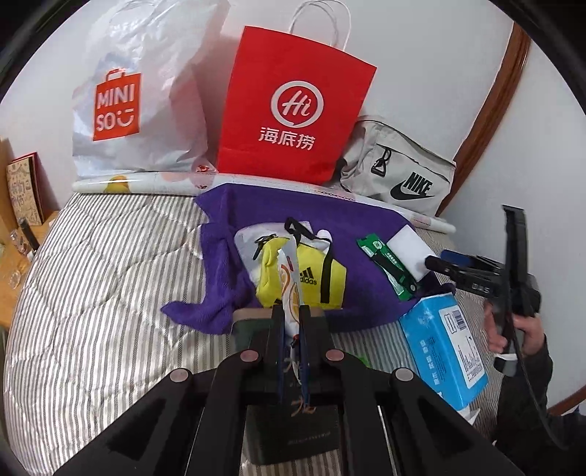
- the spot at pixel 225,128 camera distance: 32.2 centimeters
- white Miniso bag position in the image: 138,102
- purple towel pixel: 227,271
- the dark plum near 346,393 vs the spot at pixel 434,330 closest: dark plum not found
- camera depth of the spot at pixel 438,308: 23.7 centimeters
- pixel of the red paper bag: 293,110
